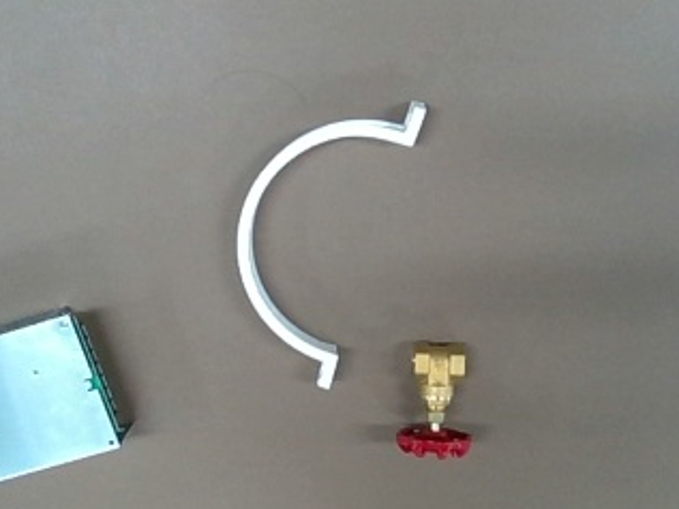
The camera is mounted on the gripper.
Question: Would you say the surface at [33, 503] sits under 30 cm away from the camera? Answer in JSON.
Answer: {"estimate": false}

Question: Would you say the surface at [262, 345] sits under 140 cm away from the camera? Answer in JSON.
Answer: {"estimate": true}

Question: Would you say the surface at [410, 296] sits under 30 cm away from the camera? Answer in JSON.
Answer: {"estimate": false}

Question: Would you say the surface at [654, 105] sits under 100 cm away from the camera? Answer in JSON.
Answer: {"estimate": true}

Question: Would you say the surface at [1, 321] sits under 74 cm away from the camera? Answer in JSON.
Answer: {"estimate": true}

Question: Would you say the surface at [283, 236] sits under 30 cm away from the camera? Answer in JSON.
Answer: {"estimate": false}

